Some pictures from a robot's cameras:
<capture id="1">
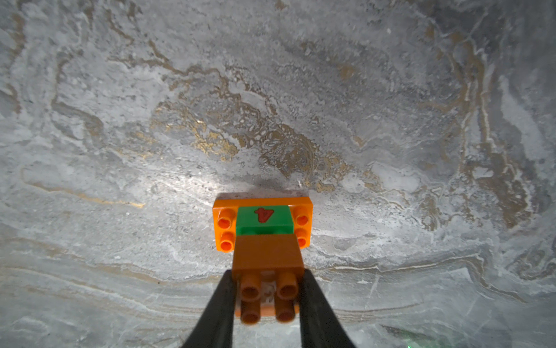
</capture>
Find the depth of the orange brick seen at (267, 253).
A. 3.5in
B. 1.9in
A
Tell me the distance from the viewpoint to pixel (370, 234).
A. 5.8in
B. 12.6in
A
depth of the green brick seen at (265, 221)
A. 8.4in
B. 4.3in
B
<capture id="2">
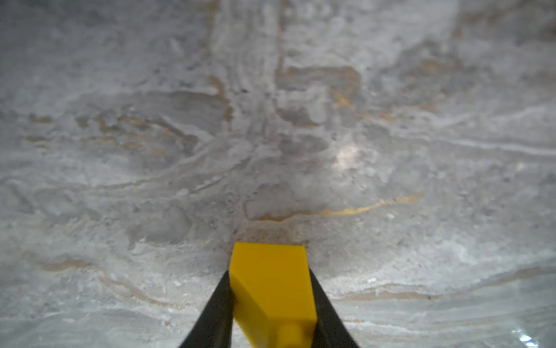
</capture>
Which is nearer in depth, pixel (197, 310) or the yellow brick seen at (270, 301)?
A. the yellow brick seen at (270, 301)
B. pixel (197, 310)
A
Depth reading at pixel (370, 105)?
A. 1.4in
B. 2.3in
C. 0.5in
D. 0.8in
B
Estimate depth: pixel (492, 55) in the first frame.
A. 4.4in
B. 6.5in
A
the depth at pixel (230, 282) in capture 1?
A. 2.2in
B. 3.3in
B
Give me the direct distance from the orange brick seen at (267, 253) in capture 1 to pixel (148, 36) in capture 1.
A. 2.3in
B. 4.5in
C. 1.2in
B
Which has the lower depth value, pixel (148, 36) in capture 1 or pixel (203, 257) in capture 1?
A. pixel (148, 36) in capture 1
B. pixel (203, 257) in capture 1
A
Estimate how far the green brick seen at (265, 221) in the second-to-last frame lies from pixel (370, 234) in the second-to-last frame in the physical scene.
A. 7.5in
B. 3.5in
B
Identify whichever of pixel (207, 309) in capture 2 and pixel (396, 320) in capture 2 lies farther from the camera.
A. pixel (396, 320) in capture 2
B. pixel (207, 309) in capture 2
A
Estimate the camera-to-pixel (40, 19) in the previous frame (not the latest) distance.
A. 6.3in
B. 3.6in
B
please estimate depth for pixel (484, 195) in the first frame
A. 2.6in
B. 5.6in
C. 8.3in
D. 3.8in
B
